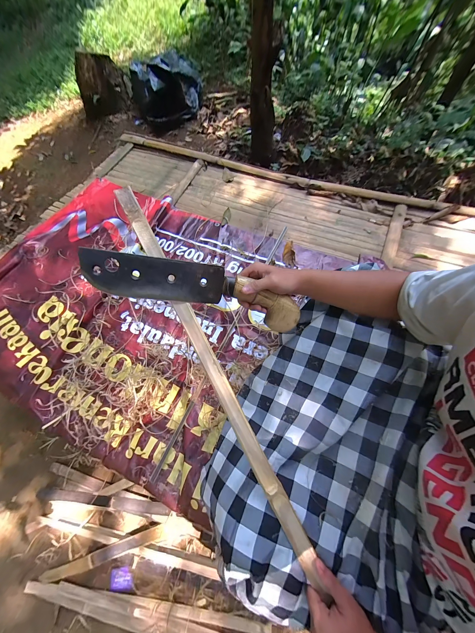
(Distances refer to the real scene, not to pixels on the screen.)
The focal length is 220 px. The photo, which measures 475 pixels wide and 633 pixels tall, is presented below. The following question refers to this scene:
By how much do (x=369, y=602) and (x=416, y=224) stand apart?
974 millimetres

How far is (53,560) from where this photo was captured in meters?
0.803

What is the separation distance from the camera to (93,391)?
0.642 metres

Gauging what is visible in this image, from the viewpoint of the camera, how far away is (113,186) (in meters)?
1.013

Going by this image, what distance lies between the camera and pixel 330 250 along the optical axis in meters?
0.768

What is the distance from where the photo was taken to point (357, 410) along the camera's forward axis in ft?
1.251

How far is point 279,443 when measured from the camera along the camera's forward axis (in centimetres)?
39.3

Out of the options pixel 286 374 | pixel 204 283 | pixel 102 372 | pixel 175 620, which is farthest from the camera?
pixel 175 620

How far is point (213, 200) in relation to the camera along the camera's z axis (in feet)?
3.042

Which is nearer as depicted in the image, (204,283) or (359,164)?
(204,283)

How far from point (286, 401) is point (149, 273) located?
1.162 ft

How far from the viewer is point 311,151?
58.19 inches

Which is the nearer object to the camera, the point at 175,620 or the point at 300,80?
the point at 175,620

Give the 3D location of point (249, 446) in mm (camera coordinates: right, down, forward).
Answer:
(19, 208, 351)

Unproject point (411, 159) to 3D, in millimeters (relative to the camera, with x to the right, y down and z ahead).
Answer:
(1121, -1009, 1407)

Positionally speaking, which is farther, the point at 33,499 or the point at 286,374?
the point at 33,499

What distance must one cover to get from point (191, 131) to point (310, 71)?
107.8 cm

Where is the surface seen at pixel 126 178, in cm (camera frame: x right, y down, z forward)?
(-53.3, -66.3, 105.0)

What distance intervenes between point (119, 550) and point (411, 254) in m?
1.379

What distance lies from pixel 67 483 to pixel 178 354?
0.789 m

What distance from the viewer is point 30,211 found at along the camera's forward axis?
1728 millimetres

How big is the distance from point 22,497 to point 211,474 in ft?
3.525

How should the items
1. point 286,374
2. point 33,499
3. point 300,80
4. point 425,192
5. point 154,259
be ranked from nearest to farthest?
point 154,259 → point 286,374 → point 33,499 → point 425,192 → point 300,80
